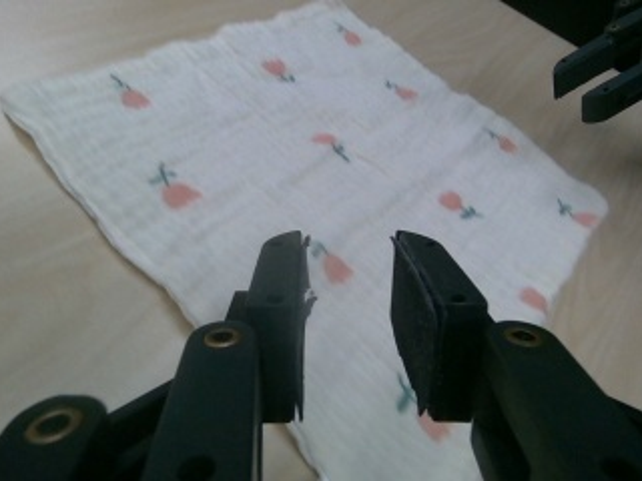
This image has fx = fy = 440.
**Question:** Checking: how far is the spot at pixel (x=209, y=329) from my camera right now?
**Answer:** 73 millimetres

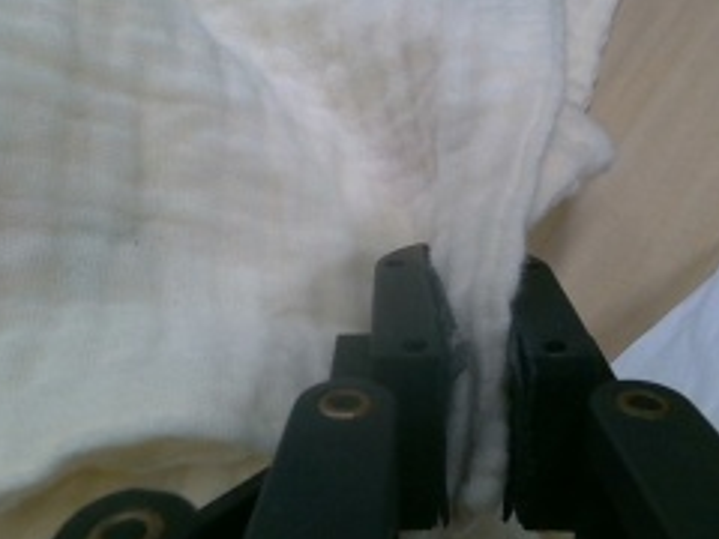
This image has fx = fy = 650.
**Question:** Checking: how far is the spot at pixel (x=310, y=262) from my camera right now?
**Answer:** 104 millimetres

